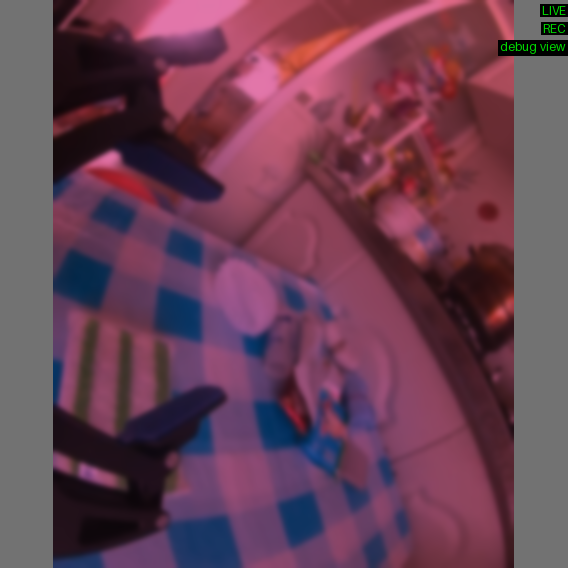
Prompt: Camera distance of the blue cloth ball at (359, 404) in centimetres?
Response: 31.3

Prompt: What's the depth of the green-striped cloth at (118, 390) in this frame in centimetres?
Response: 12.8

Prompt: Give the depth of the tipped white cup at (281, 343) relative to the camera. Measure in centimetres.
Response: 27.7

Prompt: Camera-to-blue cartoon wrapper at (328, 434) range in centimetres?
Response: 25.7

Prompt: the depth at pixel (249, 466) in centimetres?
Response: 17.7

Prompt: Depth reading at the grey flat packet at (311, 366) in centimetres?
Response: 26.6

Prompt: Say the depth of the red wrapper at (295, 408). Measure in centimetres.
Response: 25.1

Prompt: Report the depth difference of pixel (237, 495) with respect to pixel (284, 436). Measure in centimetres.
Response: -8.2

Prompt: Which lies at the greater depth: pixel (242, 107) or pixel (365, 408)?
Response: pixel (242, 107)

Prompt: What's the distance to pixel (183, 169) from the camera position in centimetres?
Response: 8.2

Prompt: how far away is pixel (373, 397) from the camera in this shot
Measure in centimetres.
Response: 40.0

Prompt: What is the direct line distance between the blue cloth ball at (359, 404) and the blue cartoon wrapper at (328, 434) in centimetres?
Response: 7.9

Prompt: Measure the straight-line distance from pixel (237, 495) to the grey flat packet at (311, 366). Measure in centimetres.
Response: 16.2

